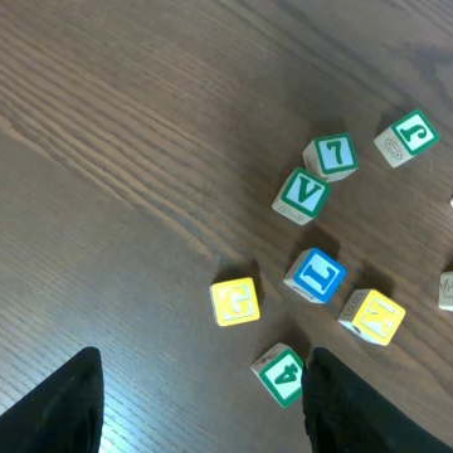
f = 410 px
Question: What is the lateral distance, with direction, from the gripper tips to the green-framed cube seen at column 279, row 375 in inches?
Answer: Right 2.2 inches

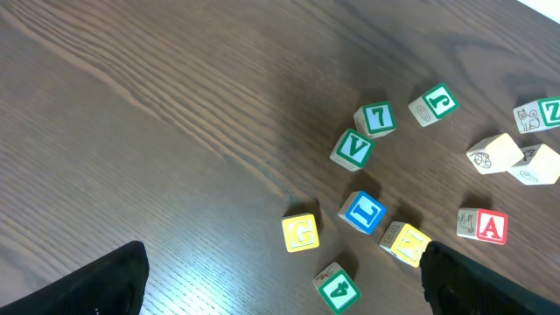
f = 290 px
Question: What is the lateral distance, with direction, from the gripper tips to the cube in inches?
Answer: Right 7.9 inches

